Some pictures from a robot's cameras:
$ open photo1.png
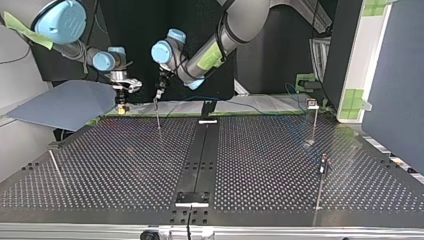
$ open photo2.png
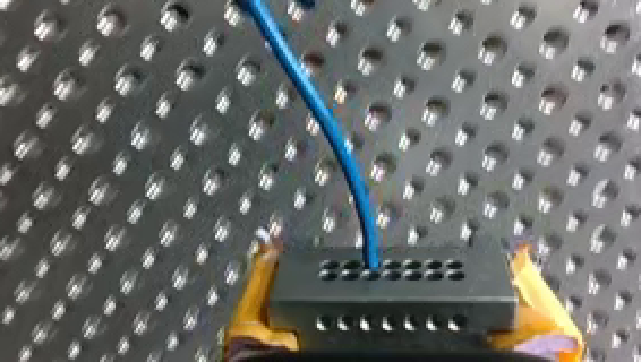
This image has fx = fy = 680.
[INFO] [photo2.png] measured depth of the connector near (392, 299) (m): 0.118
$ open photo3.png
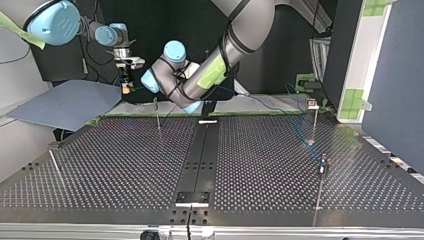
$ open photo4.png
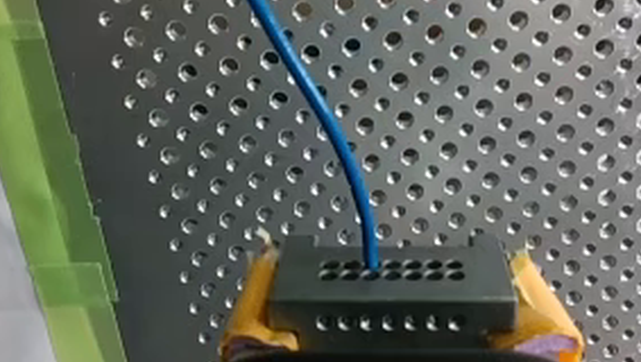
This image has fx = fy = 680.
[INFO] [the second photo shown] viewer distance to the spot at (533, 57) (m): 0.222
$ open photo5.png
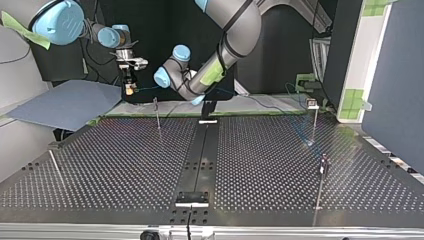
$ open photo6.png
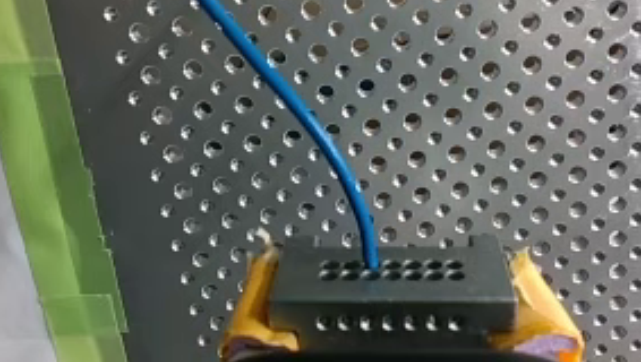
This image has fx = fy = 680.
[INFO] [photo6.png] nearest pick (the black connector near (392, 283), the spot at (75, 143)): black connector near (392, 283)
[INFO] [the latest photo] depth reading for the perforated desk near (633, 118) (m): 0.326
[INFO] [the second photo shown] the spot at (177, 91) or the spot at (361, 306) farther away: spot at (177, 91)
